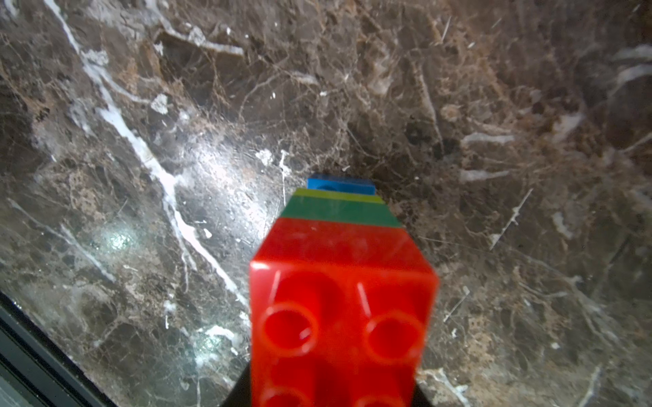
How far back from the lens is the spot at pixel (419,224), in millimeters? 125 millimeters
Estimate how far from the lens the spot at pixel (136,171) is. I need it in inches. 5.3 inches
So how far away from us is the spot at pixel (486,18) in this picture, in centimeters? 10.2 centimeters
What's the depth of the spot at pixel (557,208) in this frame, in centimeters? 11.6 centimeters
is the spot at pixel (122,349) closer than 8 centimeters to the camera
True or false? false
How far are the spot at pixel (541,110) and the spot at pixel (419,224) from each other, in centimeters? 7.4 centimeters
